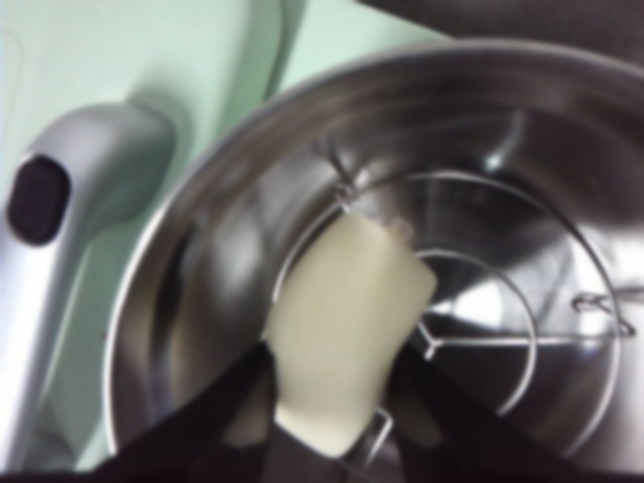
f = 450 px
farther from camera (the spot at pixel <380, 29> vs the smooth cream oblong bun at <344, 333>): The spot at pixel <380, 29>
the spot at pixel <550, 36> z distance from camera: 20.2 cm
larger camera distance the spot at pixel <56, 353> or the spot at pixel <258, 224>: The spot at pixel <56, 353>
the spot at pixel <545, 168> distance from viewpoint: 13.2 cm
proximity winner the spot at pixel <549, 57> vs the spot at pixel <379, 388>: The spot at pixel <549, 57>
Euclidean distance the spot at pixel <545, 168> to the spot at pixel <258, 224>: 8.6 cm
